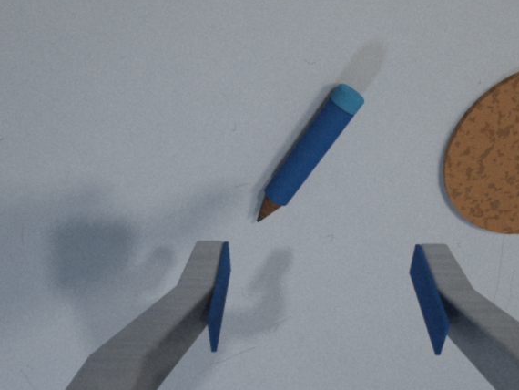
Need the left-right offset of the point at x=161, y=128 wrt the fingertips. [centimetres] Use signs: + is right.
-7.6
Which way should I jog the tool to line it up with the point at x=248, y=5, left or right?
left
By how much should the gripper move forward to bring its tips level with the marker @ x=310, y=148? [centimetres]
8.2
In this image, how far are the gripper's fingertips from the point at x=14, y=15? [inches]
6.7
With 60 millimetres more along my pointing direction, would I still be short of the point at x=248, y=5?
yes
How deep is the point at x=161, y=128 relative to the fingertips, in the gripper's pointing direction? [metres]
0.094
